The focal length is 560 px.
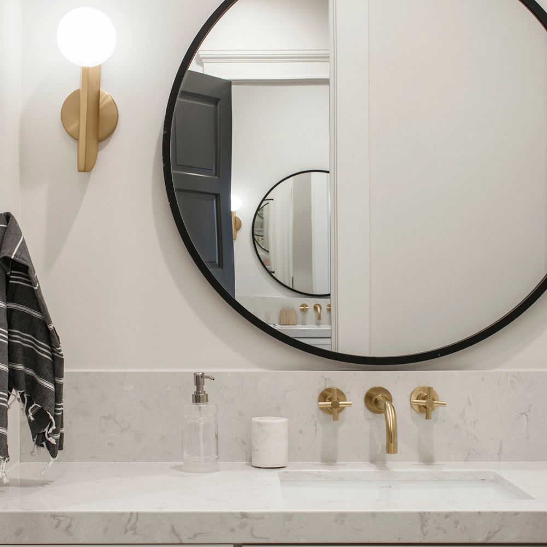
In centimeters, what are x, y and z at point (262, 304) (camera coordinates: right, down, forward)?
(-2, 7, 121)

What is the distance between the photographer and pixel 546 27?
1229 millimetres

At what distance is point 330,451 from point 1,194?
860 mm

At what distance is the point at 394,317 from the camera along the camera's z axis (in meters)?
1.21

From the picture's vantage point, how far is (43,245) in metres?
1.21

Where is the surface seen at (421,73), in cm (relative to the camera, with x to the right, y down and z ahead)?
(32, -44, 122)

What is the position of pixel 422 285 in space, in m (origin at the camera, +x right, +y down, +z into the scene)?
(0.32, 0.03, 1.21)

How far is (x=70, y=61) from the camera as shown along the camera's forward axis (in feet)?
3.89

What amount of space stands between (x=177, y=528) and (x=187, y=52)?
3.11 feet

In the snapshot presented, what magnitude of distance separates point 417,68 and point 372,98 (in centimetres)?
12

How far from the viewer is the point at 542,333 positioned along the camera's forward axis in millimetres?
1231

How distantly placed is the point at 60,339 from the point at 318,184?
0.65m

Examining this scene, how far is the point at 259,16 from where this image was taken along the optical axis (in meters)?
1.21

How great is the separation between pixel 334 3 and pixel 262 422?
0.91 metres

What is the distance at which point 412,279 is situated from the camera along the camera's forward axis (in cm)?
121

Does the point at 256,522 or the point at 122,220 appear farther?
the point at 122,220

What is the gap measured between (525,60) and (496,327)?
0.59m

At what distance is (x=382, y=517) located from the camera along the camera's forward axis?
86 centimetres

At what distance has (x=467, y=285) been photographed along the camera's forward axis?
1218 mm

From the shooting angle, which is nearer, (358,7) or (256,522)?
(256,522)
